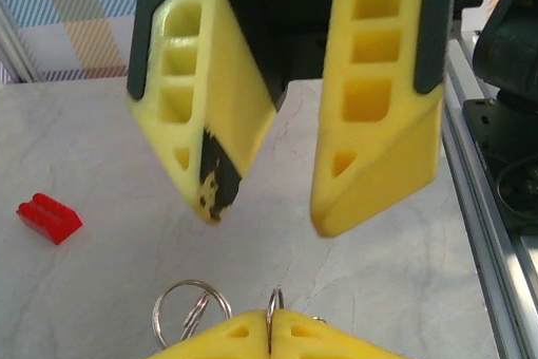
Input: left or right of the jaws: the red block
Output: left
